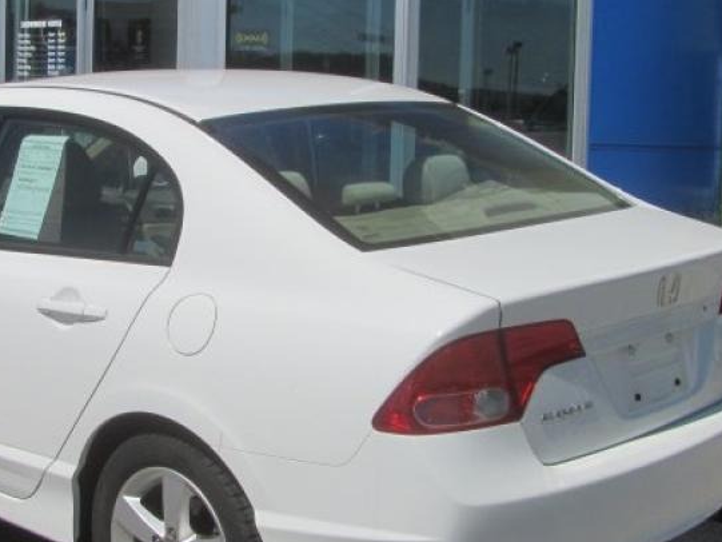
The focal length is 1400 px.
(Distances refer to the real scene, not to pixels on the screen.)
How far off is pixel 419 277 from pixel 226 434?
627mm

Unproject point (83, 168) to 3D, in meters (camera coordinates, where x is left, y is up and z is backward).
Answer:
(0.85, 0.32, -4.25)

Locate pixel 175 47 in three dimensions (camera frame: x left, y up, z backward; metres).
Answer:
(1.34, 1.61, -10.01)

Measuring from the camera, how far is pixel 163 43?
33.4 feet

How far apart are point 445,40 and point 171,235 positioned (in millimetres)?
6235

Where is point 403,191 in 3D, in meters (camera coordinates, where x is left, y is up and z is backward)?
(-0.12, 0.23, -4.13)

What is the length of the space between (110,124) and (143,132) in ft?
0.54

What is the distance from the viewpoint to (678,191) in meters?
9.94

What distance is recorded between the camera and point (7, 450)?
4158 millimetres

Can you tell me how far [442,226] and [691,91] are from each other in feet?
21.3

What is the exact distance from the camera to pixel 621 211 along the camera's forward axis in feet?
14.5

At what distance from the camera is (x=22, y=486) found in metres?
4.14

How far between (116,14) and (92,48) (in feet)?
1.09

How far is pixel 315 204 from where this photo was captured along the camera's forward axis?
3812 mm

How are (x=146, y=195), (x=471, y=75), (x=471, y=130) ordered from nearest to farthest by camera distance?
(x=146, y=195) → (x=471, y=130) → (x=471, y=75)

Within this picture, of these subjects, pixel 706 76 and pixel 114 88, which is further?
pixel 706 76

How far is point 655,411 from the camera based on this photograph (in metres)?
3.75

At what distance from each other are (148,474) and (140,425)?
14 centimetres

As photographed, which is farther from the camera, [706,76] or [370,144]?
[706,76]

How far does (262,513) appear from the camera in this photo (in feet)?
11.4

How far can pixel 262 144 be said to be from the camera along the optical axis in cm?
404

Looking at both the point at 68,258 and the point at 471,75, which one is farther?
the point at 471,75

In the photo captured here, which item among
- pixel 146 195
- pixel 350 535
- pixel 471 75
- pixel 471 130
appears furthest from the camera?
pixel 471 75
